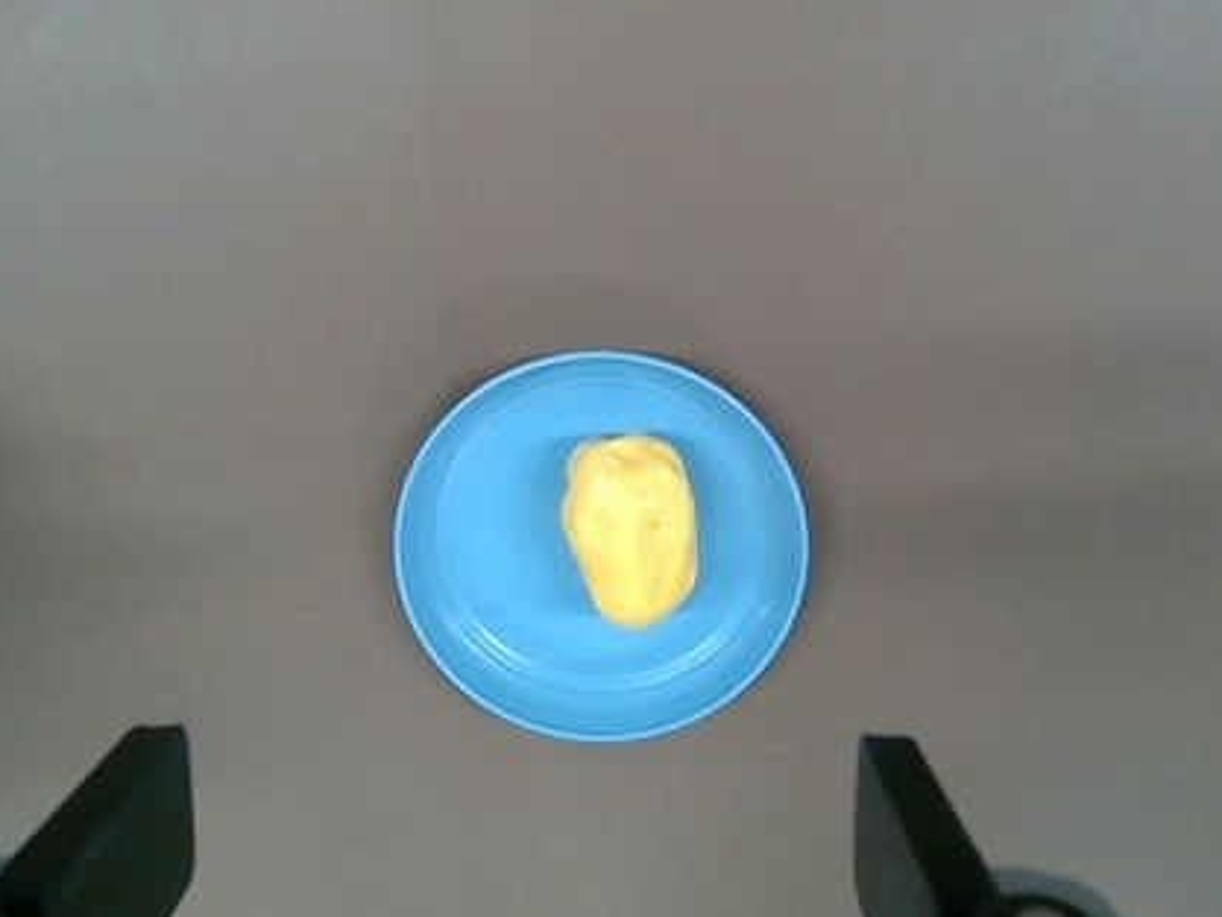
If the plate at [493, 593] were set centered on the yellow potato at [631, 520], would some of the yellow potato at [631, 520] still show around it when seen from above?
No

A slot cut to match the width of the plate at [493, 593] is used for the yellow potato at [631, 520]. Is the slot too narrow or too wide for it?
Too wide

